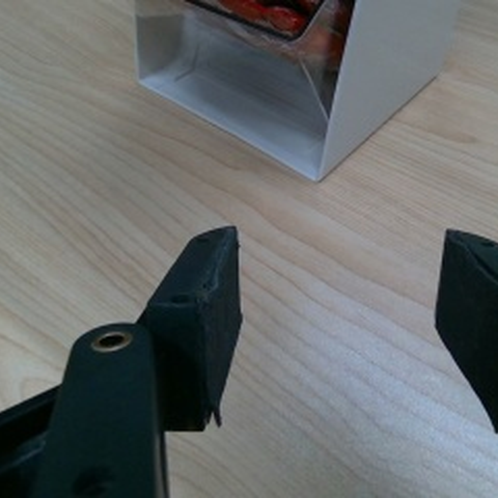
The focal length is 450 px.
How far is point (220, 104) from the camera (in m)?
0.26
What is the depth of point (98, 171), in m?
0.23
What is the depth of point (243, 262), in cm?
19.3
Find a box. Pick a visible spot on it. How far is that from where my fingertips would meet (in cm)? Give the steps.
Where the fingertips would meet: pixel (337, 275), depth ≈ 11.2 cm
Box: pixel (303, 108), depth ≈ 25.3 cm
Forward = object depth - fingertip depth = 25.3 - 11.2 = 14.1 cm
Right of the fingertips ≈ -0.8 cm
Down from the fingertips ≈ -8.5 cm
Straight-line distance = sqrt(forward^2 + right^2 + down^2) = sqrt(14.1^2 + (-0.8)^2 + (-8.5)^2) = 16.5 cm
